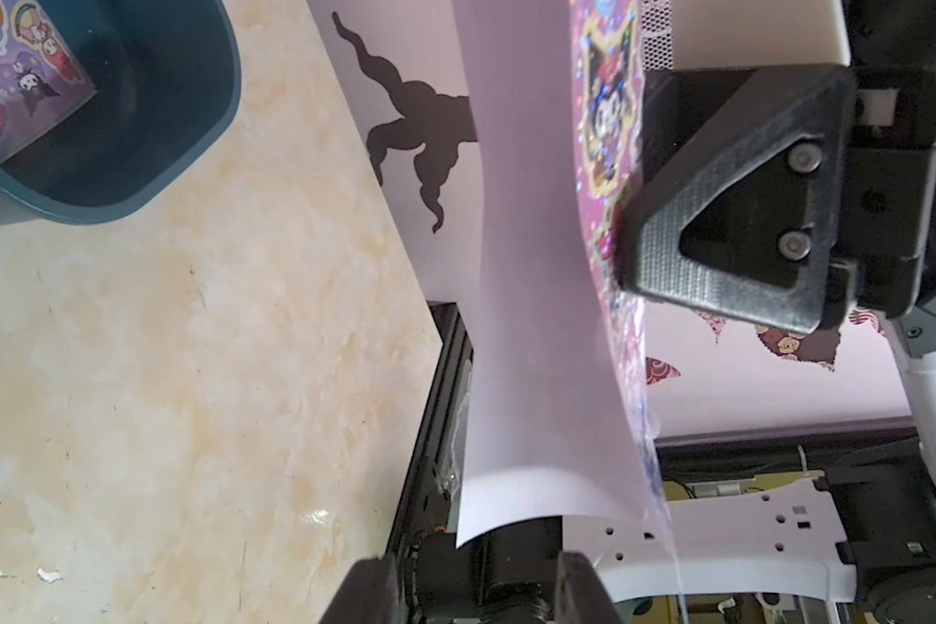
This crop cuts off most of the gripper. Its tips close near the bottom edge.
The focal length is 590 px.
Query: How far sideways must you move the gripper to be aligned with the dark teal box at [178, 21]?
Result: left: 5.7 inches
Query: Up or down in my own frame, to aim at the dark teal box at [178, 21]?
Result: up
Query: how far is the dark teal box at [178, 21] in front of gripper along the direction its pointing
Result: approximately 10.1 inches
